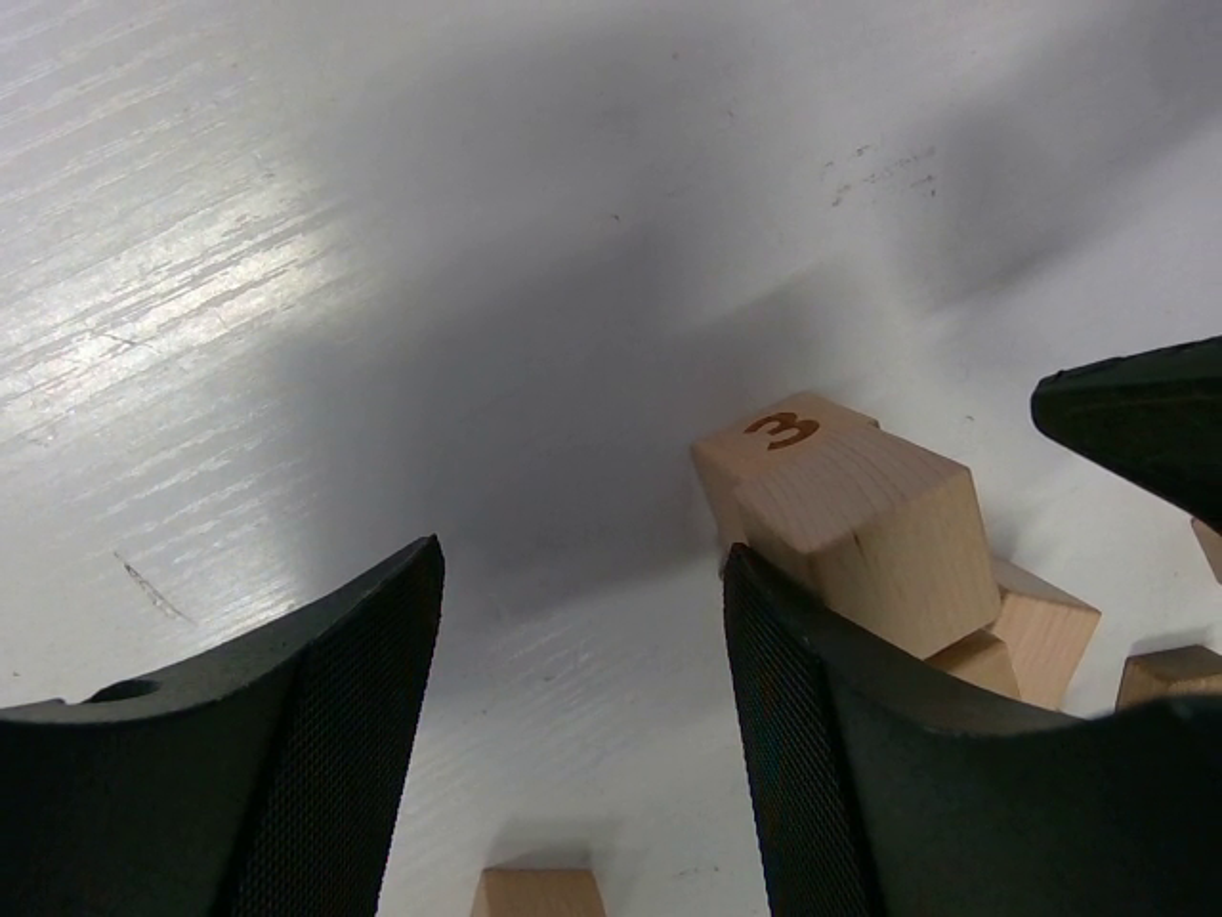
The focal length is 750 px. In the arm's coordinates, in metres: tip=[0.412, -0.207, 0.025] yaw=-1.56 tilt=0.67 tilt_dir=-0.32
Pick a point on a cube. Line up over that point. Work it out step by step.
Cube: at (867, 516)
Spot straight below the gripper: (563, 525)
Gap right in the image ~ 0.036 m
Gap up in the image ~ 0.018 m
Image right, in the arm's axes = (cos(yaw), sin(yaw)) = (cos(-1.56), sin(-1.56)) = (0.011, -1.000)
Image up, in the arm's axes = (-sin(yaw), cos(yaw)) = (1.000, 0.011)
Move = gap right * image right + gap up * image up = 0.036 * (0.011, -1.000) + 0.018 * (1.000, 0.011) = (0.018, -0.036) m
Goal = tip + move = (0.412, -0.207) + (0.018, -0.036) = (0.430, -0.243) m
Distance to move = sqrt(0.018**2 + (-0.036)**2) = 0.040 m
Lined up to begin with (within 0.02 m)? 0.040 >= 0.02, so no
